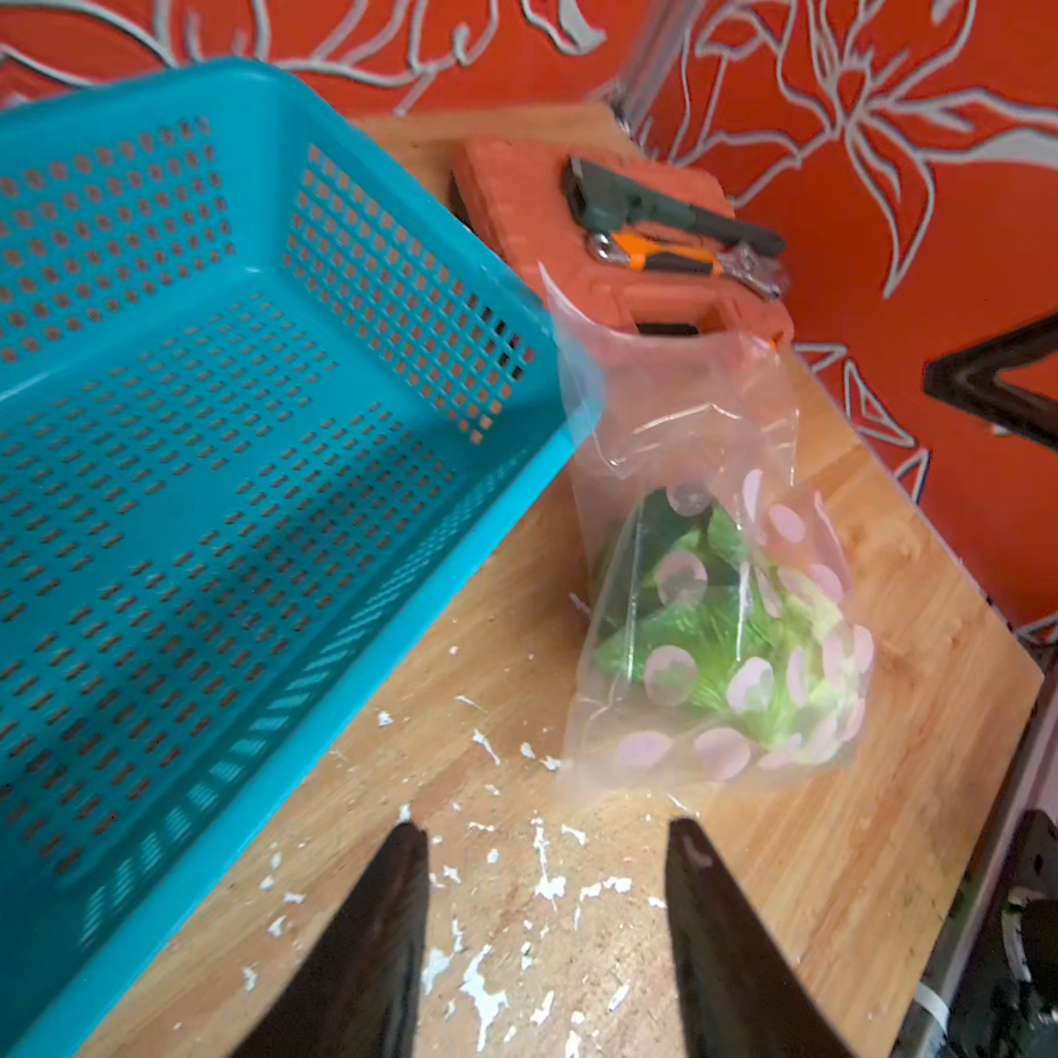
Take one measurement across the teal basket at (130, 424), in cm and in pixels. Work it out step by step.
Physical size ≈ 33.1 cm
Opposite edges: (142, 81), (142, 969)
Apparent size = 969 − 81 = 888 px
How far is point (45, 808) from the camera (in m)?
0.238
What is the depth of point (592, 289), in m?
0.427
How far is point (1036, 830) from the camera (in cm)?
45.3
